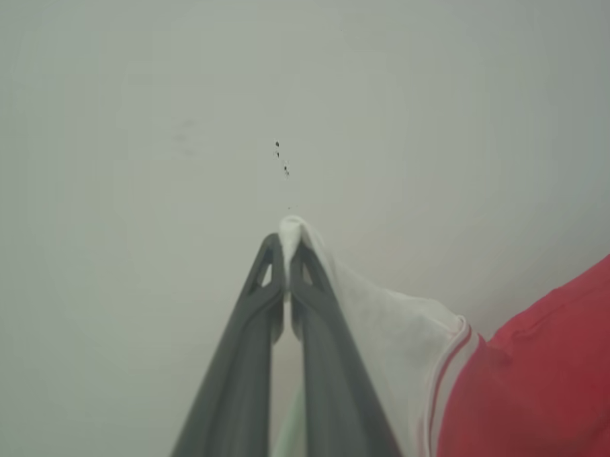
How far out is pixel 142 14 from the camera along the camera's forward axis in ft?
1.145

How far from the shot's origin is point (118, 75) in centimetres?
34.1

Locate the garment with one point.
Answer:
(596, 364)

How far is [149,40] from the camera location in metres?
0.346

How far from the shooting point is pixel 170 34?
352 mm

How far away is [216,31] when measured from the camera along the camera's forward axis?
362 mm
